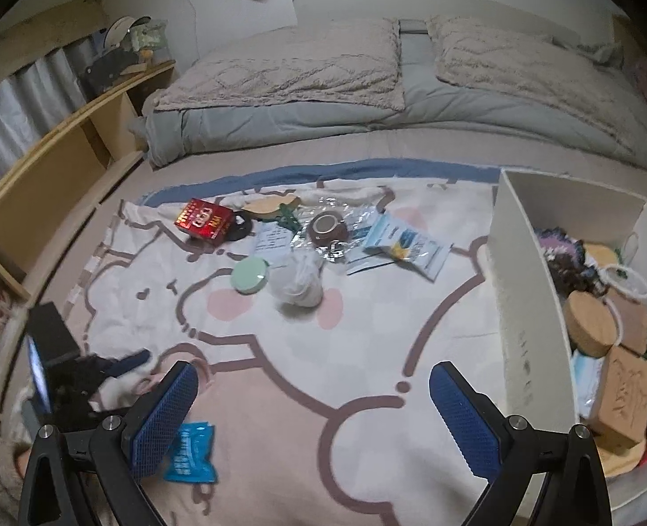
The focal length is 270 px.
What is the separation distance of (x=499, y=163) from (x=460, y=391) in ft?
1.73

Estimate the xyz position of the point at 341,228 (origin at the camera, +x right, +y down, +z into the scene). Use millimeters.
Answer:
(21, -41, 317)

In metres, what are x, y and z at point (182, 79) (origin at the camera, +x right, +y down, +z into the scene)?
(-0.411, -0.562, 0.607)

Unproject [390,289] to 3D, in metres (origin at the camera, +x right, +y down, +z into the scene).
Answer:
(0.072, 0.028, 0.288)

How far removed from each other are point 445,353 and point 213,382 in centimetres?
23.4

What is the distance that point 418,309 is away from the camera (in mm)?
265

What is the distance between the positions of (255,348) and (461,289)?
0.744 feet

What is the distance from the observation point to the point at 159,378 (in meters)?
0.26

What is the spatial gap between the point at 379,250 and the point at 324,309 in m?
0.10

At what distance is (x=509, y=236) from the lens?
219 mm

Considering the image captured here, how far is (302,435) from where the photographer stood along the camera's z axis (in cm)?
20.1

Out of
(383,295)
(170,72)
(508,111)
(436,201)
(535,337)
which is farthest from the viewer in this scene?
(170,72)

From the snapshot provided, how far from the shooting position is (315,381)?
23.5 centimetres

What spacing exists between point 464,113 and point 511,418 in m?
0.68

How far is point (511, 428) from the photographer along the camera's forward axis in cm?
5.6

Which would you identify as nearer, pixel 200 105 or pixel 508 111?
pixel 508 111

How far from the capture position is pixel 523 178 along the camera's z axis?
0.736 ft

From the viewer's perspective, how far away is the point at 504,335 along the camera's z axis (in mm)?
218

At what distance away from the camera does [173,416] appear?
0.07m

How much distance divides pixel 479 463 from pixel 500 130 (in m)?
0.71

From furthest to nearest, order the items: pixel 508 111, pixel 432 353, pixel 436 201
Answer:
pixel 508 111 > pixel 436 201 > pixel 432 353

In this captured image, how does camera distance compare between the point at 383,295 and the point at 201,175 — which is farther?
the point at 201,175
